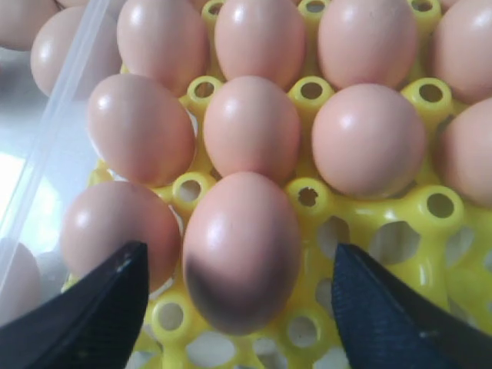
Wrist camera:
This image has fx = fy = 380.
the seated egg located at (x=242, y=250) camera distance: 11 centimetres.
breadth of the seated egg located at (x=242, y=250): 4 centimetres.
